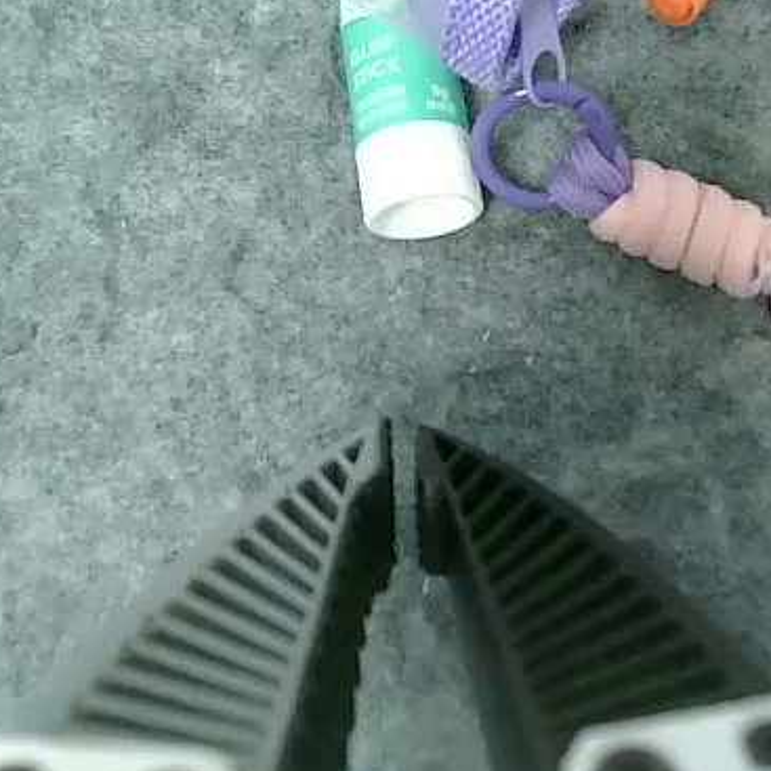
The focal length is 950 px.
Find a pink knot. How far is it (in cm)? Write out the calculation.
Location: (723, 238)
Edges: (703, 284), (745, 200)
Apparent size = sqrt((745 - 703)^2 + (284 - 200)^2) = 94 px
Physical size: about 1.5 cm
Depth = focal length * physical size / apparent size = 950 * 1.5 / 94 = 15.2 cm
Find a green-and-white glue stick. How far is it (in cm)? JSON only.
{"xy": [389, 108], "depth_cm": 15.4}
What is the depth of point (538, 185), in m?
0.169
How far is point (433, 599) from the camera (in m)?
0.150
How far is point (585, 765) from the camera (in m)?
0.072
